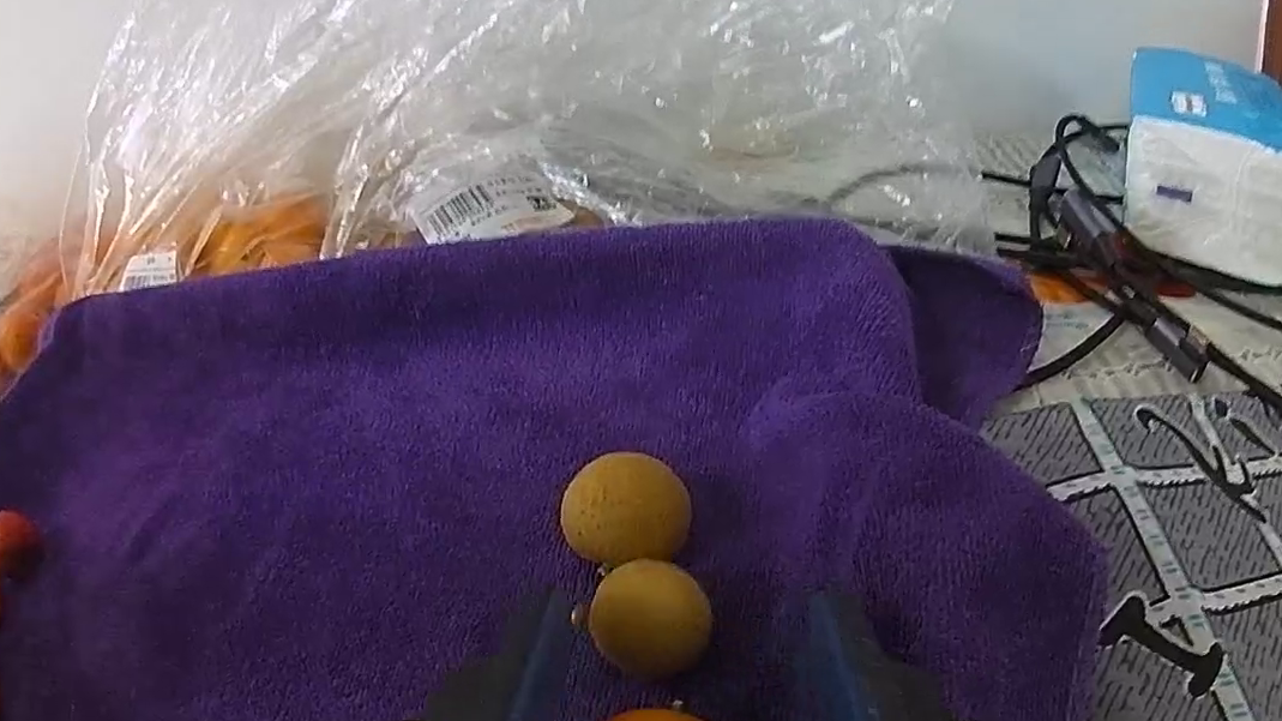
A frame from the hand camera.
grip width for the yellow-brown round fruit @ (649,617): 2.4 centimeters.
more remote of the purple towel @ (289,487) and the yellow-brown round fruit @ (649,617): The purple towel.
